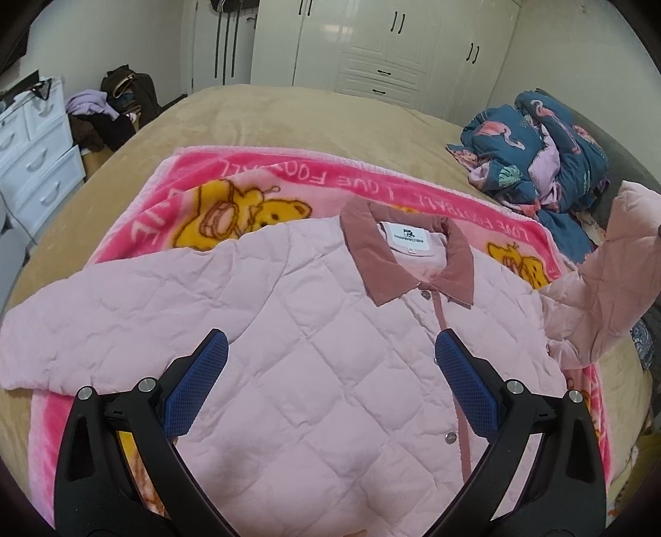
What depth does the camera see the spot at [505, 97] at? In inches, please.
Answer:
66.1in
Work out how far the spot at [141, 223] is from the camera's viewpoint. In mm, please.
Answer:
310mm
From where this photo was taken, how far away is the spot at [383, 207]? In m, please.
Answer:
0.441m
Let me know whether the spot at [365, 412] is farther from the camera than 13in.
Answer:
nope
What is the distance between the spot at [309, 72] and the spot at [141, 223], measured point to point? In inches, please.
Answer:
87.8in
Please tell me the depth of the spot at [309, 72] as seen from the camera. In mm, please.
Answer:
1806mm
